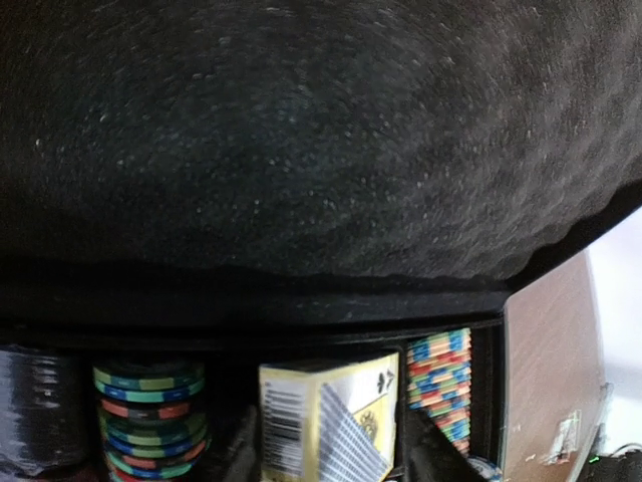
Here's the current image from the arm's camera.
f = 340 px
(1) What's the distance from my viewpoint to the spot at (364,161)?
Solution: The camera is separated from the spot at (364,161) by 7.9 centimetres.
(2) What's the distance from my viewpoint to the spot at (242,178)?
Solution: The camera is separated from the spot at (242,178) by 7.4 centimetres.
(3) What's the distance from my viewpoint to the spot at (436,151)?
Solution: The camera is separated from the spot at (436,151) by 8.3 centimetres.
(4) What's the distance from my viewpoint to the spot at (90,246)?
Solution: The camera is separated from the spot at (90,246) by 7.6 centimetres.
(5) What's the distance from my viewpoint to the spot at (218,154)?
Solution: The camera is separated from the spot at (218,154) by 6.5 centimetres.
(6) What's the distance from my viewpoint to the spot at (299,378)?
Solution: The camera is separated from the spot at (299,378) by 9.6 centimetres.
